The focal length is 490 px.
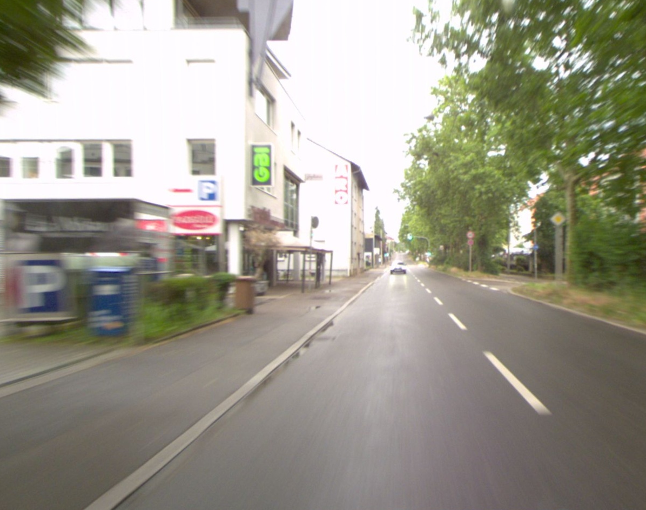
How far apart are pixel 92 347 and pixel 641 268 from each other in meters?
13.0

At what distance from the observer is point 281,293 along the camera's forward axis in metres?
22.7

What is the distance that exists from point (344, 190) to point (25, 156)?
2630 centimetres

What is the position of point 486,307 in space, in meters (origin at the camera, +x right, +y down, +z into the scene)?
(5.73, 1.79, 16.18)

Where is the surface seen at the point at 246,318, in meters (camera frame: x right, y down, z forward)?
(-1.93, 1.76, 14.02)

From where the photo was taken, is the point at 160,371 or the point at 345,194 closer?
the point at 160,371

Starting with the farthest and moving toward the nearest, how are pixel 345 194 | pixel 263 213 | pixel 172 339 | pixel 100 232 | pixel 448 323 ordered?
1. pixel 345 194
2. pixel 263 213
3. pixel 448 323
4. pixel 172 339
5. pixel 100 232

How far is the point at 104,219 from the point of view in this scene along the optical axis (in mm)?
9195

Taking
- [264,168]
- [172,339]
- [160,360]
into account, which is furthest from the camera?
[264,168]

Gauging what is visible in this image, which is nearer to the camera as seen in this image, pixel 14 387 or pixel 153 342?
pixel 14 387

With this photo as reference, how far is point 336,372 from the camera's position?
768cm

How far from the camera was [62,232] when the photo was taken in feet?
30.4

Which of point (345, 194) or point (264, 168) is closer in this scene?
point (264, 168)

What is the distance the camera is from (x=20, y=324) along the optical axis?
942cm

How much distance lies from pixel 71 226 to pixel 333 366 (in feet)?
16.9

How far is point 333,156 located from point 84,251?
37263 mm

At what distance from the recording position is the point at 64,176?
82.9 ft

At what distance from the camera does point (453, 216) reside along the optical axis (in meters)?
46.2

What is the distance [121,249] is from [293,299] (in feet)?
36.5

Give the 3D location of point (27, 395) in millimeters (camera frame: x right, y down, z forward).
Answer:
(-3476, 1715, 6579)

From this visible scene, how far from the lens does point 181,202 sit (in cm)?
1448

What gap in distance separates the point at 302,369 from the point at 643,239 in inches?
399

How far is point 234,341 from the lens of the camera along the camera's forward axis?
10202 millimetres
